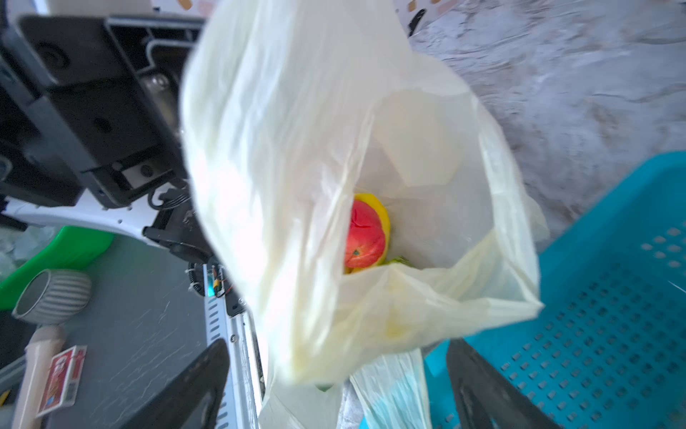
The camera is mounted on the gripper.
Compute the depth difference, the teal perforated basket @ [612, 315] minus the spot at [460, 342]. 15.0 centimeters
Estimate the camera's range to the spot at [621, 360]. 22.1 centimeters
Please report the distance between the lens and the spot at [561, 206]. 29.3 centimeters
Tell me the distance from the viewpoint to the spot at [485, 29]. 45.6 centimeters
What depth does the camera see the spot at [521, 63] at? 39.7 centimeters
